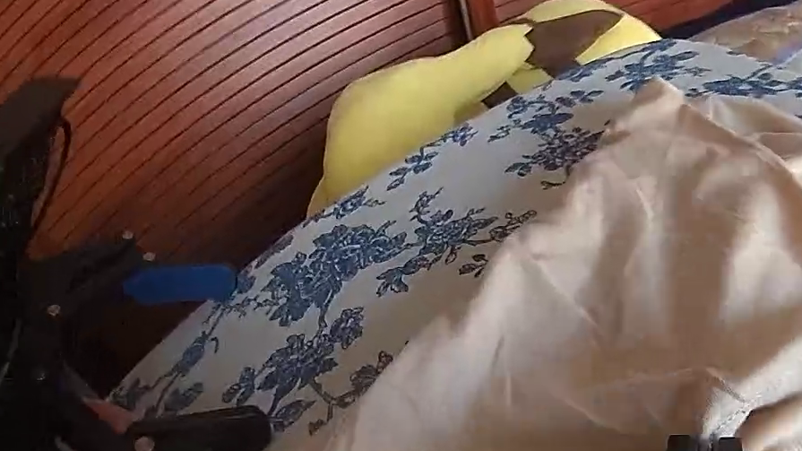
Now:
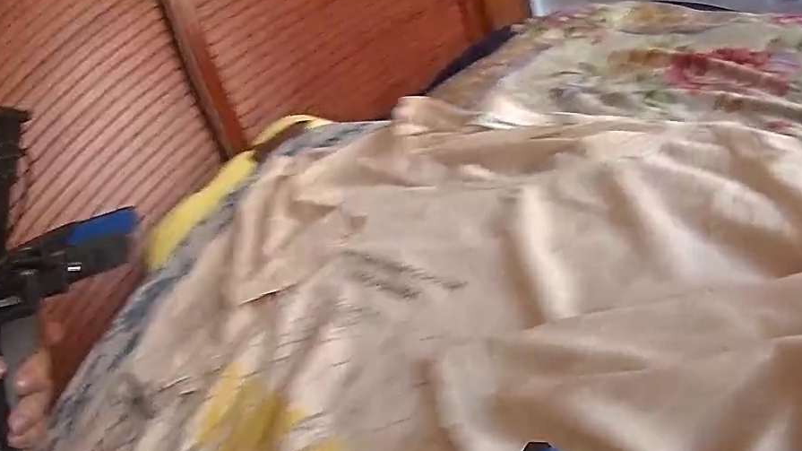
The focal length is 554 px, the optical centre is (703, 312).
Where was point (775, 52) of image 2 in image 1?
out of view
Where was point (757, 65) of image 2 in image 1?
out of view
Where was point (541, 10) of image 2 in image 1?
out of view
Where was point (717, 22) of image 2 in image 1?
out of view
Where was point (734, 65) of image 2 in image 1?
out of view
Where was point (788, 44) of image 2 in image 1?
out of view
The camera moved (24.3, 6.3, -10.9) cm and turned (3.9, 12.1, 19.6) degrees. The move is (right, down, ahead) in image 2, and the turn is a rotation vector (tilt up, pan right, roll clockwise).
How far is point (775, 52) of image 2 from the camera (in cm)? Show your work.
In image 1: out of view, so can't triangulate
Depth ~ 99.3 cm
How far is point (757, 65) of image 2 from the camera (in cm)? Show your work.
In image 1: out of view, so can't triangulate
Depth ~ 96.1 cm
